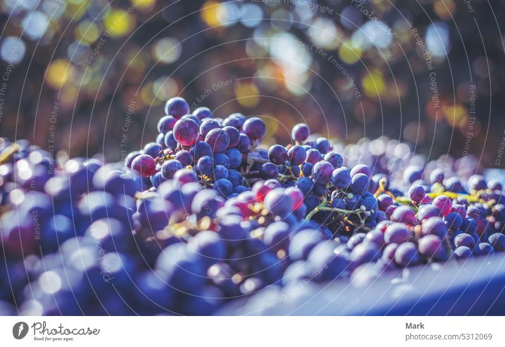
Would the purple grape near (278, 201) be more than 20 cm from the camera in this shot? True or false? true
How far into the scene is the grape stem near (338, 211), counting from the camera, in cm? 30.8 cm
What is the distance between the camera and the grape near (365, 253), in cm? 28.1 cm
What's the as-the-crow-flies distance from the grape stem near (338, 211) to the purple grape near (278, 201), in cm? 4.0 cm
